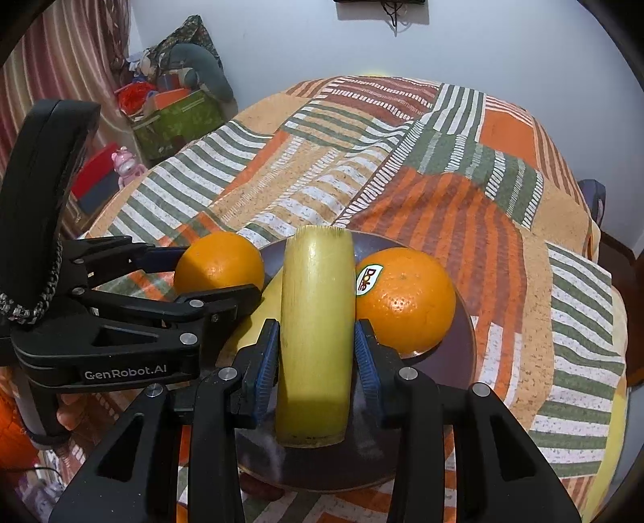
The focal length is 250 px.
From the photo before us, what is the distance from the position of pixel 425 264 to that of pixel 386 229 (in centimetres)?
9.7

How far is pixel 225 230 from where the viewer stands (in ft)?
0.849

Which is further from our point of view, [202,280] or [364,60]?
[364,60]

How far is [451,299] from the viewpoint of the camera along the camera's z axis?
0.121 m

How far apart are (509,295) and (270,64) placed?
4.772 ft

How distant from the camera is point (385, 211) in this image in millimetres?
229

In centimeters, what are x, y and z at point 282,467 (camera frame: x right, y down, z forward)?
(-1.8, 11.0, 10.3)

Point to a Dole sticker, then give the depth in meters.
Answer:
[370,279], 0.128 meters

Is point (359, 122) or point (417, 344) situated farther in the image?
point (359, 122)

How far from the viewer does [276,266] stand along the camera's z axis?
198 millimetres

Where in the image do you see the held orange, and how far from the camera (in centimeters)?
[219,268], 14.3 centimeters

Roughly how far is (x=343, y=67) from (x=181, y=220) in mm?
1141

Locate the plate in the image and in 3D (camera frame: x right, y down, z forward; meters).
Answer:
[455,362], at (0.085, 0.058, 0.126)

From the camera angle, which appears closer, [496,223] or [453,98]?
[496,223]

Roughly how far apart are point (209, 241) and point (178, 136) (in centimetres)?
110.1

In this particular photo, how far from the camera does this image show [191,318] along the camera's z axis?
0.098 meters

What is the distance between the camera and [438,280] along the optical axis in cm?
12.1

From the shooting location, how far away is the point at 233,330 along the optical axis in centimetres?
14.7

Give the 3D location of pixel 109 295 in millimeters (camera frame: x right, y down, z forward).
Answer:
(-92, 13, 83)

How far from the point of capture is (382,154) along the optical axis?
0.890 feet
